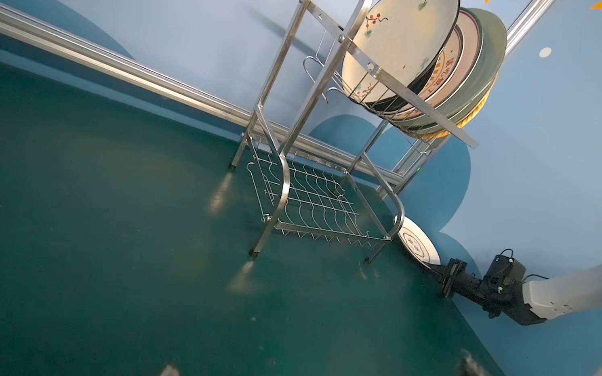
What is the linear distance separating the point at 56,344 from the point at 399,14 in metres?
0.587

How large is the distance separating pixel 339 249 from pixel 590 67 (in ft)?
2.434

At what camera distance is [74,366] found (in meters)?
0.248

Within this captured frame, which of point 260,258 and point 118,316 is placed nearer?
point 118,316

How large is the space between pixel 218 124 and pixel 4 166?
13.82 inches

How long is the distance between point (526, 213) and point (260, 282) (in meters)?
0.718

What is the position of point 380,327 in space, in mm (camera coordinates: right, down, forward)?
(150, 247, 480)

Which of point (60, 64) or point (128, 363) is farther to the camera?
point (60, 64)

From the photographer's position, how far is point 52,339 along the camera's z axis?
0.255 metres

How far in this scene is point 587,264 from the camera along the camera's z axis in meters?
0.571

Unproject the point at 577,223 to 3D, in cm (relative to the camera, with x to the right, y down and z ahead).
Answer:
(65.9, 7.8, 60.2)

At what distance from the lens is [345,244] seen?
0.609 metres

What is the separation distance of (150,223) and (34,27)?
0.316m

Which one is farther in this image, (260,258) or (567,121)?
(567,121)

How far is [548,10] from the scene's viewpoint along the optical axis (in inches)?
29.65

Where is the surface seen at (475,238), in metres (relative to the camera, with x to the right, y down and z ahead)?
(0.519, 0.144, 0.765)

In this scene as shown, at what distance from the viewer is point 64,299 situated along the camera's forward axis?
0.282 metres

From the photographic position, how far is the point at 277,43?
617 millimetres

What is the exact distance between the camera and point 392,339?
0.477 meters

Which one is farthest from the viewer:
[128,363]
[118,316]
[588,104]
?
[588,104]

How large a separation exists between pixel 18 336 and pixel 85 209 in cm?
15.3

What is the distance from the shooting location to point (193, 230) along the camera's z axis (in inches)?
16.66

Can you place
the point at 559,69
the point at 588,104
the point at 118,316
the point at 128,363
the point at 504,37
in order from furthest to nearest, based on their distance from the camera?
the point at 559,69
the point at 588,104
the point at 504,37
the point at 118,316
the point at 128,363
